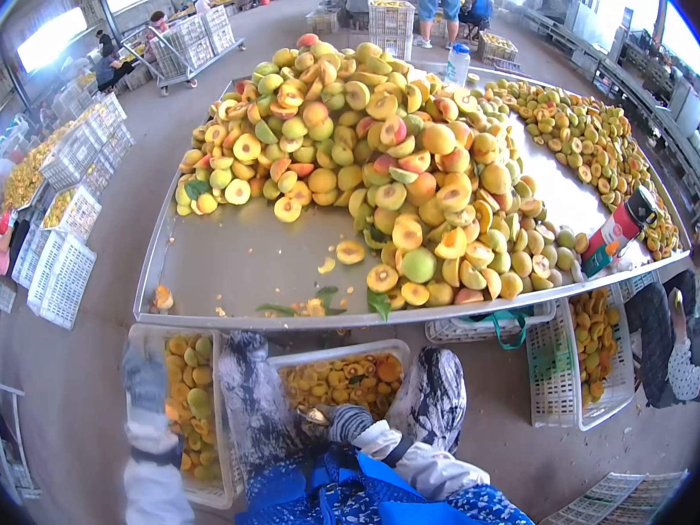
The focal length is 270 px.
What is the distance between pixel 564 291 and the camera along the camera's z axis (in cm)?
46.9

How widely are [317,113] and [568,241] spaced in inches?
28.40

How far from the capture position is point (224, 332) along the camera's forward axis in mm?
687

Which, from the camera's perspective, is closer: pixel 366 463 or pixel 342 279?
pixel 366 463

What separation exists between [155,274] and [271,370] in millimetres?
394

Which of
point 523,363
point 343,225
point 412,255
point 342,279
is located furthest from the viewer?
point 523,363

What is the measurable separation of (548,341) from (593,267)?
35.3 centimetres

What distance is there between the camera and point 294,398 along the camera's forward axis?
0.617m

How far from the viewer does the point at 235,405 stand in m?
0.447

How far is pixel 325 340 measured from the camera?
89.4 centimetres

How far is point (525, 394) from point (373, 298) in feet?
2.550

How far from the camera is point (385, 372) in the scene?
626mm

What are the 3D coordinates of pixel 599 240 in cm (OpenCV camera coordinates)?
(67.7, -5.0, 49.0)

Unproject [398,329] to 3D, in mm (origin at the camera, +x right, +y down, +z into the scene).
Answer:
(170, 233, 912)

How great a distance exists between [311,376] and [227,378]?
8.86 inches

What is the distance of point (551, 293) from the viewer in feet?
1.542

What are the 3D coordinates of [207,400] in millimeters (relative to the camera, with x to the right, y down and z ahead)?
(-380, 377, 583)

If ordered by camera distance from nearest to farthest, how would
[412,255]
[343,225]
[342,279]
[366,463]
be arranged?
[366,463], [412,255], [342,279], [343,225]

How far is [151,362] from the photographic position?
29.4 centimetres

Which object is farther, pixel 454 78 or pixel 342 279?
pixel 454 78

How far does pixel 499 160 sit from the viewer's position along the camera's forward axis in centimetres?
52.8

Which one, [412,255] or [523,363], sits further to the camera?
[523,363]

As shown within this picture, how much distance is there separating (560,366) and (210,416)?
1071 mm
